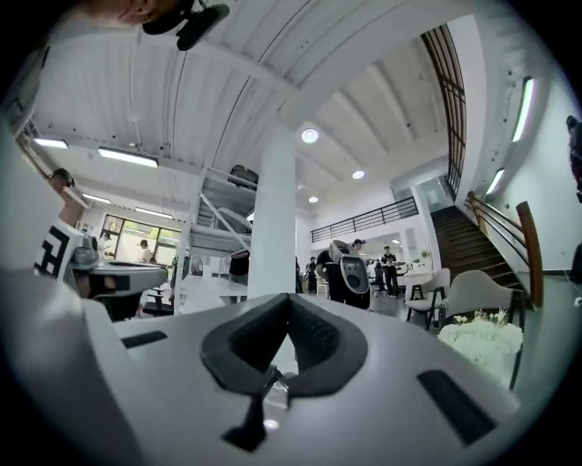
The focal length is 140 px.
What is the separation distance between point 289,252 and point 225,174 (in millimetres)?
797

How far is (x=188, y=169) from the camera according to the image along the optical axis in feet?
6.543

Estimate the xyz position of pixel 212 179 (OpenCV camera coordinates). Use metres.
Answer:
(-0.624, -0.386, 0.986)

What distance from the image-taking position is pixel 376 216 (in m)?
5.488

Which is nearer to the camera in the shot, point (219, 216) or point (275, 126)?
point (219, 216)

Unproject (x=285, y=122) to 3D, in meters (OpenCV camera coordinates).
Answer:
(-0.045, -1.155, 1.292)

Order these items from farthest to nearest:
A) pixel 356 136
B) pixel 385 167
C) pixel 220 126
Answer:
1. pixel 385 167
2. pixel 356 136
3. pixel 220 126

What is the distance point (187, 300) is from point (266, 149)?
234.7cm

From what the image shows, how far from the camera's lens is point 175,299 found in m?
0.620

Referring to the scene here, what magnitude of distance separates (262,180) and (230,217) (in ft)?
1.316

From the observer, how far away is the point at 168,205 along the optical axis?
306.7 cm

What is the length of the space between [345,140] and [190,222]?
19.842 feet

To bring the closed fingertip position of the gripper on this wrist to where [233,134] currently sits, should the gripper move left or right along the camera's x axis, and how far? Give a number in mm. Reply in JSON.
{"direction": "left", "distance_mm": 772}

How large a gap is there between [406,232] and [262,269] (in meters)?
5.881

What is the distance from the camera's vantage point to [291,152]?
1.186 meters

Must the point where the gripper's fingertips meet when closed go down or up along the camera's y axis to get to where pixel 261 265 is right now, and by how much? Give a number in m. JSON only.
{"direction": "down", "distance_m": 0.164}

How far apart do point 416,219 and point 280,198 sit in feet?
18.938

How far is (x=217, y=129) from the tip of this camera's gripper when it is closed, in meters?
2.180

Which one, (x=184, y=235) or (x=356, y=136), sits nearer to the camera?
(x=184, y=235)

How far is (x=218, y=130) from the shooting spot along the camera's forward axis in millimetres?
1511

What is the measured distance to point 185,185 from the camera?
2.564 metres

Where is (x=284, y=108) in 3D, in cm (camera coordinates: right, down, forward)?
(-6.6, -132.0, 124.3)

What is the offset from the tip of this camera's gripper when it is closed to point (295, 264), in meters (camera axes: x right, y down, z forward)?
(0.040, 0.190, 0.789)

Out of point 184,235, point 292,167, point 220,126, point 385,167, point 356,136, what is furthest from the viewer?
point 385,167

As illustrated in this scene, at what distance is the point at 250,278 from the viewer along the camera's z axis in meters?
0.855

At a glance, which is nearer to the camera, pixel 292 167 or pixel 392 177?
pixel 292 167

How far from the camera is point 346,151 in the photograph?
16.745 feet
